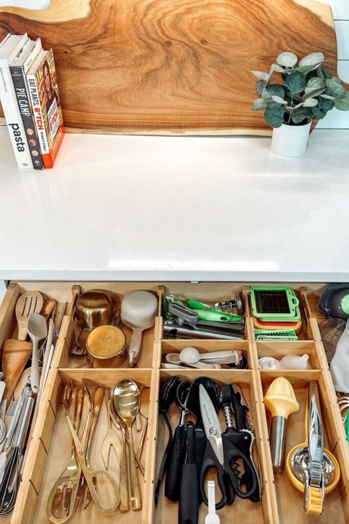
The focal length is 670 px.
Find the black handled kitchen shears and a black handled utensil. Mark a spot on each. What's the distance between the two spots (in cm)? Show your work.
Black handled kitchen shears: pixel (222, 458), depth ≈ 102.2 cm
Black handled utensil: pixel (164, 410), depth ≈ 110.0 cm
Gap in the image plane ≈ 10.7 cm
Depth gap = 110.0 - 102.2 = 7.8 cm
Total distance = sqrt(gap in the image plane^2 + depth gap^2) = sqrt(10.7^2 + 7.8^2) = 13.2 cm
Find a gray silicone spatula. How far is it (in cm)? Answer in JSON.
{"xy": [36, 336], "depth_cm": 117.0}
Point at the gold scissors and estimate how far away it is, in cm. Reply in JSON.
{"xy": [90, 472], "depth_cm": 100.7}
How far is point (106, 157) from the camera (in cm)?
134.9
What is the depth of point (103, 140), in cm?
141.2
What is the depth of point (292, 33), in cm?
129.7
